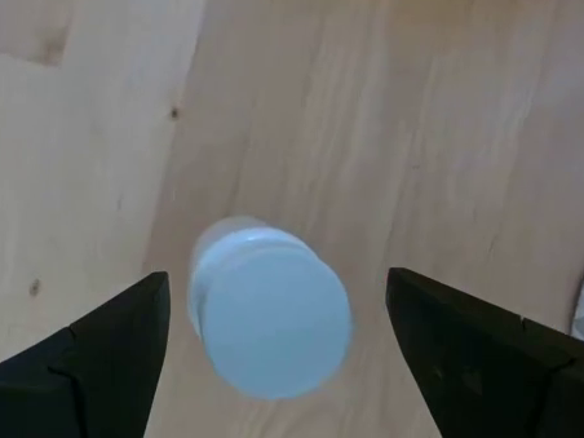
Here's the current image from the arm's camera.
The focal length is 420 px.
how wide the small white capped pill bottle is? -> Approx. 3.4 centimetres
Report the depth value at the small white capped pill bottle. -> Approx. 9.6 centimetres
